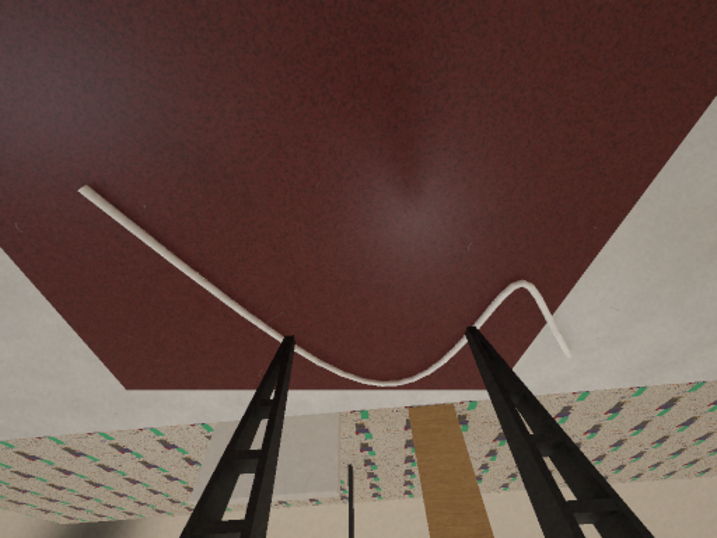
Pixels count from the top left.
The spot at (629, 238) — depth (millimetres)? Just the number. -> 170
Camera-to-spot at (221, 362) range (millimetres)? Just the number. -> 233
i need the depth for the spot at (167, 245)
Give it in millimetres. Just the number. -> 160
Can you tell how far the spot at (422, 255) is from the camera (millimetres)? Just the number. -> 171
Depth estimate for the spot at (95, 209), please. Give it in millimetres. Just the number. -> 144
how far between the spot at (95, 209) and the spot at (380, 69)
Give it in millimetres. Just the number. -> 159
